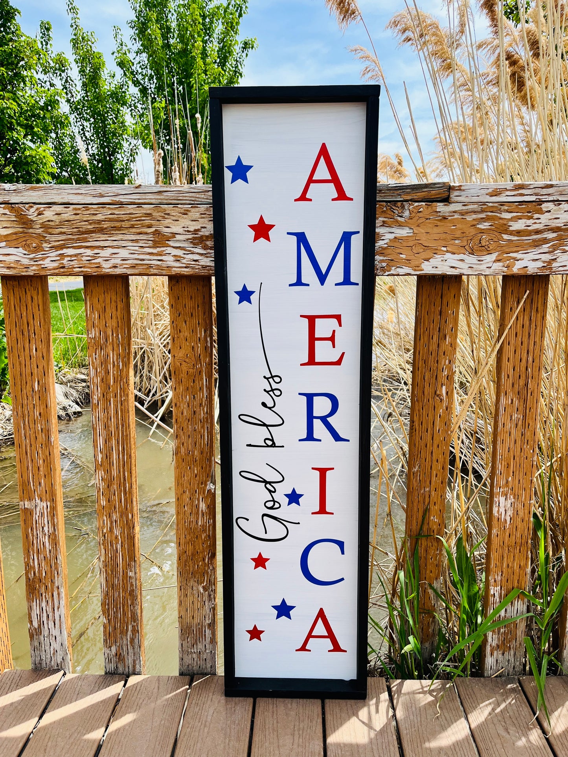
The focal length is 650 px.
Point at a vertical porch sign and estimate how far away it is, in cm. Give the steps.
Position in the image: (296, 381)
Edges: (296, 90), (296, 694)
Apparent span = 694 - 90 = 604 px
True span ≈ 122.4 cm
Distance = focal length × true span / apparent span = 650 × 122.4 / 604 = 131.7 cm
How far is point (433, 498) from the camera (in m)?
1.456
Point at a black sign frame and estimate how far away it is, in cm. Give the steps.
Position in the image: (223, 371)
Edges: (291, 89), (295, 693)
Apparent span = √((295 - 291)² + (693 - 89)²) = 604 px
True span ≈ 119.6 cm
Distance = focal length × true span / apparent span = 650 × 119.6 / 604 = 128.7 cm
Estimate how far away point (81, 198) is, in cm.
129.9
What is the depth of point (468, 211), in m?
1.286
